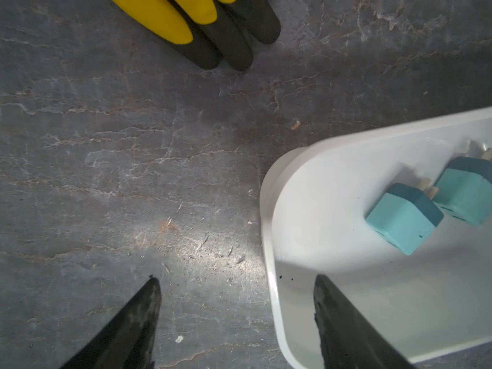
[INFO] the yellow glove left or right of hand: left
[INFO] gripper line to the yellow glove, vertical (wrist cam): 11.2 centimeters up
[INFO] jaw tips to the yellow glove forward along the gripper's axis: 10.4 centimeters
